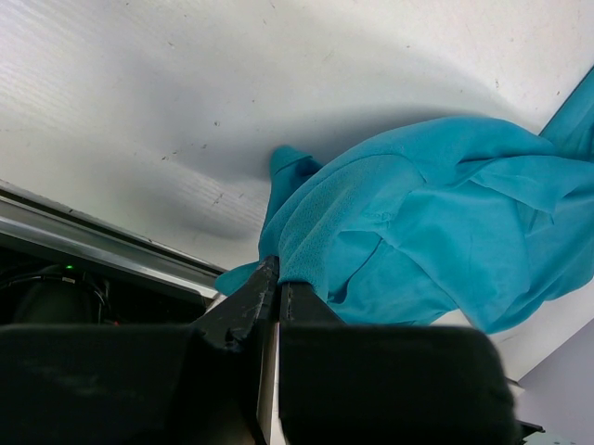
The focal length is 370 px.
- depth to point (299, 33): 20 cm.
- true distance point (561, 101) to point (534, 70): 6 cm.
- direct distance point (568, 139)–point (329, 348): 40 cm.
